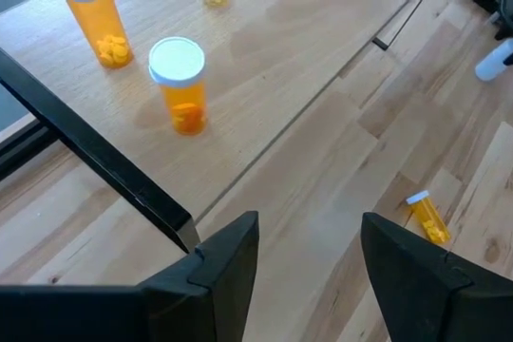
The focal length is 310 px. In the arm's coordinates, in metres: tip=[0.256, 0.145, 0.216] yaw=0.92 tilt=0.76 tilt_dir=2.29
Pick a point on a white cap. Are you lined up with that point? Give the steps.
White cap: pixel (177, 58)
Going straight down, the gripper lands at: (257, 276)
Gap right in the image: about -0.061 m
Gap up in the image: about 0.085 m
Image right, in the arm's axes = (cos(yaw), sin(yaw)) = (cos(0.92), sin(0.92)) = (0.606, 0.796)
Image up, in the arm's axes = (-sin(yaw), cos(yaw)) = (-0.796, 0.606)
Move = gap right * image right + gap up * image up = -0.061 * (0.606, 0.796) + 0.085 * (-0.796, 0.606) = (-0.105, 0.003) m
New position = tip + move = (0.256, 0.145) + (-0.105, 0.003) = (0.151, 0.148) m
Length of the move = sqrt((-0.105)^2 + 0.003^2) = 0.105 m
Lined up (within 0.02 m)? 0.105 >= 0.02, so no
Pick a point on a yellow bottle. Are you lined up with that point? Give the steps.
Yellow bottle: pixel (109, 37)
Going straight down, the gripper lands at: (257, 276)
Gap right in the image: about -0.112 m
Gap up in the image: about 0.125 m
Image right, in the arm's axes = (cos(yaw), sin(yaw)) = (cos(0.92), sin(0.92)) = (0.606, 0.796)
Image up, in the arm's axes = (-sin(yaw), cos(yaw)) = (-0.796, 0.606)
Move = gap right * image right + gap up * image up = -0.112 * (0.606, 0.796) + 0.125 * (-0.796, 0.606) = (-0.167, -0.013) m
New position = tip + move = (0.256, 0.145) + (-0.167, -0.013) = (0.089, 0.132) m
Length of the move = sqrt((-0.167)^2 + (-0.013)^2) = 0.168 m
Lined up (within 0.02 m)? 0.168 >= 0.02, so no
